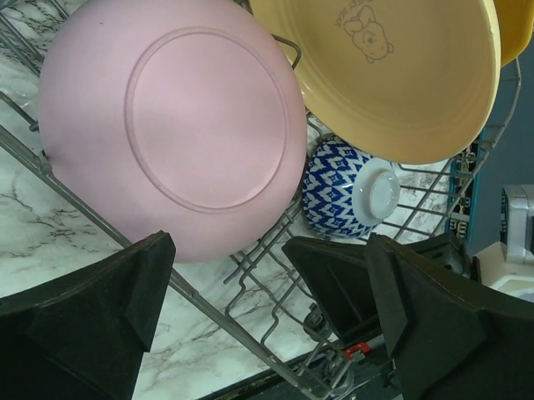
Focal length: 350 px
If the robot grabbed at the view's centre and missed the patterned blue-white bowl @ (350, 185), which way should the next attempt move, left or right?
right
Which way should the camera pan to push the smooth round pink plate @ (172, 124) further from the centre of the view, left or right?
right
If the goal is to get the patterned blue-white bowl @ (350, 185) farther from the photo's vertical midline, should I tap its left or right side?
left
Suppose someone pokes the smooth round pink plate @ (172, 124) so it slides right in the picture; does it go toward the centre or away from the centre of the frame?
toward the centre
